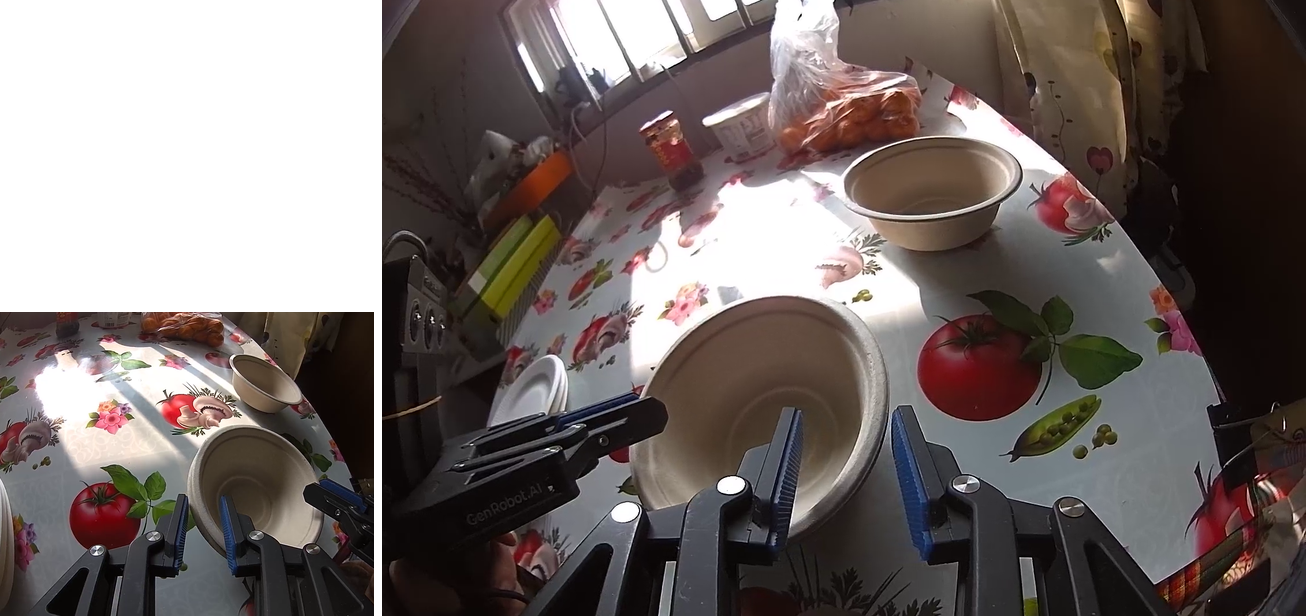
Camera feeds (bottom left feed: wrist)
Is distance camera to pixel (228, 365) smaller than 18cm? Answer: No
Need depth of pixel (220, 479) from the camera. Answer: Looks like 16.6cm.
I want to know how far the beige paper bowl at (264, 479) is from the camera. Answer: 17.9cm from the camera.
